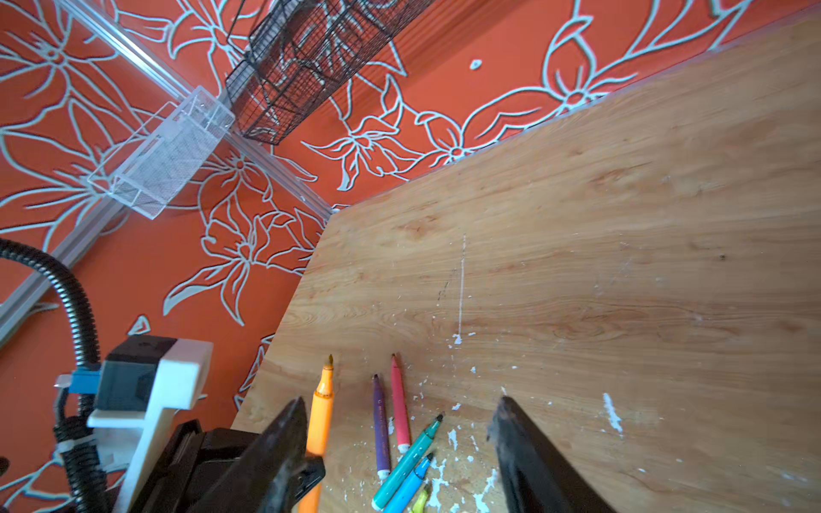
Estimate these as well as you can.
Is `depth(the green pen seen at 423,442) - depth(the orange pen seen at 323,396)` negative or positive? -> positive
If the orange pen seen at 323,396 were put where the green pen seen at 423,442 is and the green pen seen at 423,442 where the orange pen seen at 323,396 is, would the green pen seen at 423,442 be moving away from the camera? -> no
